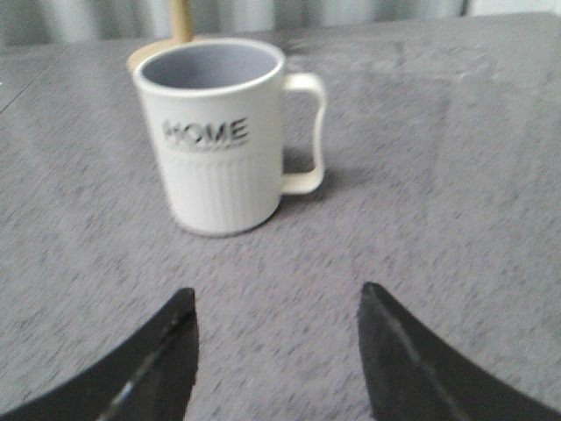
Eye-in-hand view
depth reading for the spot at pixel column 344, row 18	25.3 inches
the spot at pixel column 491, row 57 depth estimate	19.5 inches
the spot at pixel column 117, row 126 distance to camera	15.8 inches
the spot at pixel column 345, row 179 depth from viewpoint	12.6 inches
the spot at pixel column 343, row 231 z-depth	10.8 inches
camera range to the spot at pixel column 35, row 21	23.8 inches
